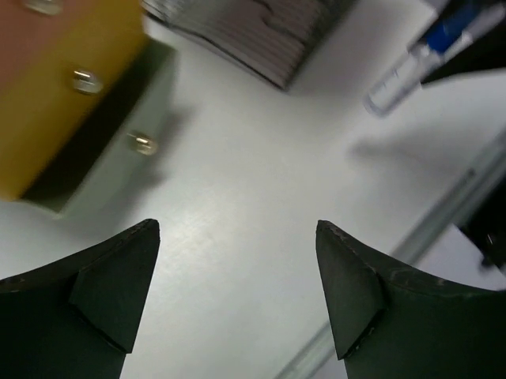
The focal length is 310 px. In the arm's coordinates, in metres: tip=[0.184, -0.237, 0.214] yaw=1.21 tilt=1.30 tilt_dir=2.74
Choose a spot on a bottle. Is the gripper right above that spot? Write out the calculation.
Bottle: at (395, 75)
Going straight down, the gripper lands at: (214, 283)
Gap right in the image ≈ 0.164 m
Gap up in the image ≈ 0.188 m
Image right, in the arm's axes = (cos(yaw), sin(yaw)) = (cos(1.21), sin(1.21)) = (0.353, 0.936)
Image up, in the arm's axes = (-sin(yaw), cos(yaw)) = (-0.936, 0.353)
Move = gap right × image right + gap up × image up = 0.164 × (0.353, 0.936) + 0.188 × (-0.936, 0.353) = (-0.118, 0.220) m
New position = tip + move = (0.184, -0.237) + (-0.118, 0.220) = (0.066, -0.017) m
Distance to move = √((-0.118)² + 0.220²) = 0.250 m
Lined up (within 0.02 m)? 0.250 ≥ 0.02, so no
